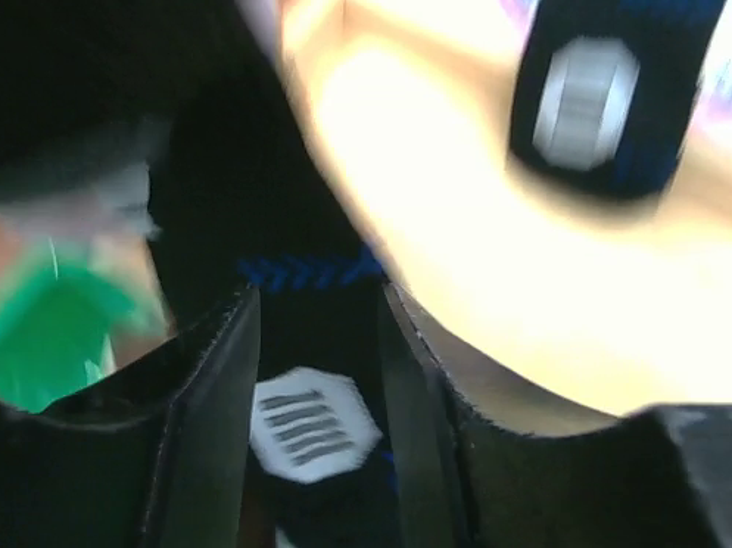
From the fingertips, the distance to the long black sock at (632, 11) comes to 0.23m.
